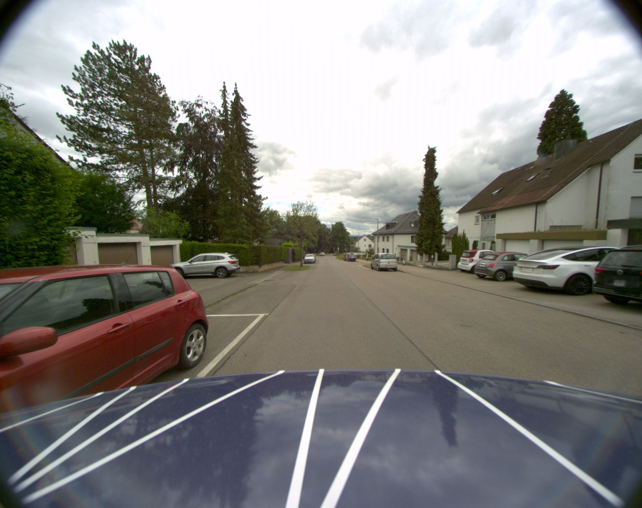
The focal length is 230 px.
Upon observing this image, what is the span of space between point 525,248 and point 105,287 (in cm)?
1956

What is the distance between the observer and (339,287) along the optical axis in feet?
36.4

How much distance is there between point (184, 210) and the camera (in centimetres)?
2441

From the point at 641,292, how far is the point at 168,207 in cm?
3035

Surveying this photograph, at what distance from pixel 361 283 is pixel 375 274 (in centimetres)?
507

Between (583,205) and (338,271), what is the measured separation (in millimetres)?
17995

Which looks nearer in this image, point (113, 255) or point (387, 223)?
point (113, 255)

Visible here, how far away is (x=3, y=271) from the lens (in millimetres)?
3583

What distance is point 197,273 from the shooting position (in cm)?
1425

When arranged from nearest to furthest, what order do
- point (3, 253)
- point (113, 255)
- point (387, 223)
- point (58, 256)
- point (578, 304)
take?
point (3, 253) < point (58, 256) < point (578, 304) < point (113, 255) < point (387, 223)

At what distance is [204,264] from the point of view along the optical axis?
14323 mm

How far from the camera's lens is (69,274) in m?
4.49

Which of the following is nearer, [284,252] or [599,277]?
[599,277]

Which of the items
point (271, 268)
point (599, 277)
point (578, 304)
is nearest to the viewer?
point (599, 277)

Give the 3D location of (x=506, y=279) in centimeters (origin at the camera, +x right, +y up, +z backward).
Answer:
(941, -118, -1154)

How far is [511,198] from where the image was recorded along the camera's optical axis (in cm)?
2033

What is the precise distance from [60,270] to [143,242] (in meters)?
10.5

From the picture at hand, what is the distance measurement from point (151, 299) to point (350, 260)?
138ft

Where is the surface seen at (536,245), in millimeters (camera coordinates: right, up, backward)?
(12665, 637, -13339)

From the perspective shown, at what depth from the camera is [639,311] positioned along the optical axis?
5.99 metres

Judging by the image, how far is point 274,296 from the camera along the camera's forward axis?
30.1ft

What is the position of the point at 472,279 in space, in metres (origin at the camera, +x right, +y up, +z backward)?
(8.66, -1.35, -13.01)

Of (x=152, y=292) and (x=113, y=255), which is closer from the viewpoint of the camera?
(x=152, y=292)
